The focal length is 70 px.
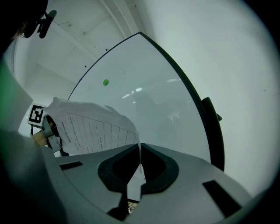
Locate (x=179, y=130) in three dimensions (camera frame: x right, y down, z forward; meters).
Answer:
(0.092, 0.046, 0.143)

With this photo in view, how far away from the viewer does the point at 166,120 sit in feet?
0.52

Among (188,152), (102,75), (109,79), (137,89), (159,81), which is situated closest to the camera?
(188,152)

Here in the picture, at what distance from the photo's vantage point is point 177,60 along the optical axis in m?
0.17

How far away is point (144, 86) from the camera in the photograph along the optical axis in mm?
198

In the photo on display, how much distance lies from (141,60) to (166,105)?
0.20m

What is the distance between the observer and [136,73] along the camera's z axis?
22.0 centimetres

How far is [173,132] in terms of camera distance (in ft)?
0.48

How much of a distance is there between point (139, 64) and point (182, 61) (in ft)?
0.50

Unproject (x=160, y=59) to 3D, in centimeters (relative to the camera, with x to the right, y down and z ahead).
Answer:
(6.9, -18.5, 19.4)

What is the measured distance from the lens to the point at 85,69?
6.137ft

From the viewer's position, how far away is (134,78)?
219 millimetres

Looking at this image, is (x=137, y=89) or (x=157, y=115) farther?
(x=137, y=89)

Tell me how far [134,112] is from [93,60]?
8.925 feet

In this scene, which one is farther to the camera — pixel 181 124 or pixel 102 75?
pixel 102 75

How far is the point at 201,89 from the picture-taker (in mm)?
134

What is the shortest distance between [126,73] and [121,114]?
0.16 metres
